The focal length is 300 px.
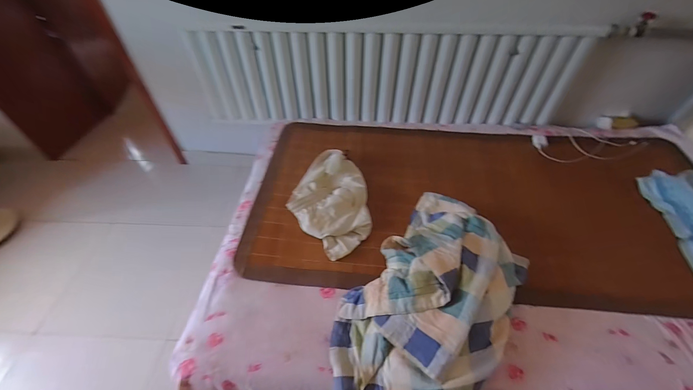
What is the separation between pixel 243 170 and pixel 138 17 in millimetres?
845

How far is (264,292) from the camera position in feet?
2.875

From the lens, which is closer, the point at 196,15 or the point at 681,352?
the point at 681,352

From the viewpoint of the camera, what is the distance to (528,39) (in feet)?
4.138

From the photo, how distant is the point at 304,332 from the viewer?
33.57 inches

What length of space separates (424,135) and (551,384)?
1.071 metres

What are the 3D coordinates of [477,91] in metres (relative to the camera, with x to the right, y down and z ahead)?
(0.630, -0.495, 1.430)

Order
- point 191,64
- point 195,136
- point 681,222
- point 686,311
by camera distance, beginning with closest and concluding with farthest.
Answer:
point 686,311 < point 681,222 < point 191,64 < point 195,136

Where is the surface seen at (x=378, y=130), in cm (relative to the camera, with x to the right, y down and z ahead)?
(16.4, -32.9, 151.0)

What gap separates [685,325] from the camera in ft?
2.834

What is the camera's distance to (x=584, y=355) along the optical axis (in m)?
0.799

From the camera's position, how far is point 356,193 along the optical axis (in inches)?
44.28

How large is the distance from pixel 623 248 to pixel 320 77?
133.6 cm

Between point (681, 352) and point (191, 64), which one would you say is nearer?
point (681, 352)

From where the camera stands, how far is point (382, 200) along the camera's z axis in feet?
3.923

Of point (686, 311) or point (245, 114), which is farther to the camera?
point (245, 114)

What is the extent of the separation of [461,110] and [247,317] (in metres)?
1.330

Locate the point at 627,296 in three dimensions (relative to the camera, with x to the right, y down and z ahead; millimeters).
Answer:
(911, 328, 965)

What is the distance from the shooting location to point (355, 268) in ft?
3.180

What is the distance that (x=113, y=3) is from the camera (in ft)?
3.890

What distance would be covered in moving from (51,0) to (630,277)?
3051 mm

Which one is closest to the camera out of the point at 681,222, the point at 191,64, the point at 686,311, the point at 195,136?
the point at 686,311

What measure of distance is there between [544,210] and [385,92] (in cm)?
85.0
